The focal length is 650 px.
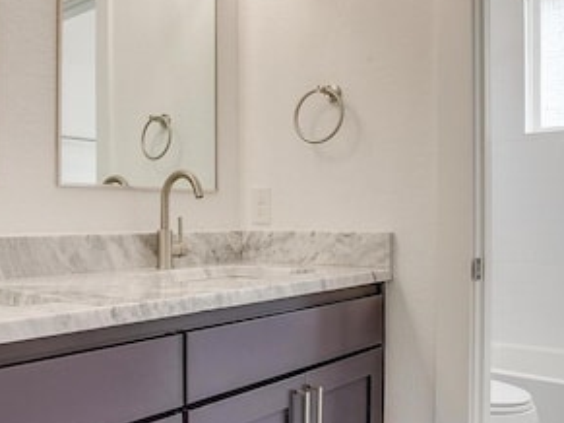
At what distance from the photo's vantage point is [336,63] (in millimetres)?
1937

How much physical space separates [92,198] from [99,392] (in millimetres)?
798

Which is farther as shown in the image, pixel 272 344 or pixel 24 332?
pixel 272 344

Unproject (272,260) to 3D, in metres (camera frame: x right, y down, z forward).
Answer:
(-0.03, 0.16, 2.03)

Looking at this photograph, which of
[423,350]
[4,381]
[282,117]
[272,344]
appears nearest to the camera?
[4,381]

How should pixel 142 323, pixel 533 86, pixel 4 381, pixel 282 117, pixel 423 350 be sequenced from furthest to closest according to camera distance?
pixel 533 86 > pixel 282 117 > pixel 423 350 > pixel 142 323 > pixel 4 381

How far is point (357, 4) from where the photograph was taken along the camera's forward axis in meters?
1.90

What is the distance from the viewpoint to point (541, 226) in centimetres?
327

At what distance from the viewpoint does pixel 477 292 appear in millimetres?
1653

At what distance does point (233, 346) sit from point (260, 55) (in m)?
1.15

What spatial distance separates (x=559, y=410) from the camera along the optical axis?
266cm

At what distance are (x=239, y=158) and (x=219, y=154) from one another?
0.28ft

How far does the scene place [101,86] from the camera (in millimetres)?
1718

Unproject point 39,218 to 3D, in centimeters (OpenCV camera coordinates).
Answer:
(-60, 2, 154)

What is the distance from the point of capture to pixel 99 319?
0.97 m

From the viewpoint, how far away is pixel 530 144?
3315 mm

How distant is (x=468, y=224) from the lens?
5.42ft

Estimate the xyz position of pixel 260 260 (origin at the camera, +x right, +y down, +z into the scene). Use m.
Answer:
(-0.07, 0.16, 2.05)

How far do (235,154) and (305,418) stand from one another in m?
0.97

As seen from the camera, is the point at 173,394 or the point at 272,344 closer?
the point at 173,394

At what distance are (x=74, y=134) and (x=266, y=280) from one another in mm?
627

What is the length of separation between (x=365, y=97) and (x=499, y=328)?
198cm

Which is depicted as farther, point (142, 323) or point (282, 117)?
point (282, 117)
